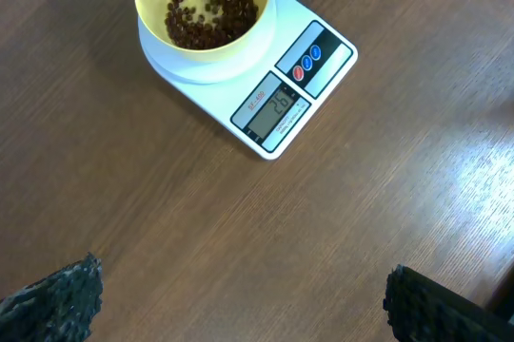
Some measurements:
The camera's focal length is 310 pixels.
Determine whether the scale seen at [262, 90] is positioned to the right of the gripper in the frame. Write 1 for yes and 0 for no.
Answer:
1
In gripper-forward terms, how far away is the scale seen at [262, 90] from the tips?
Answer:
Around 9.9in
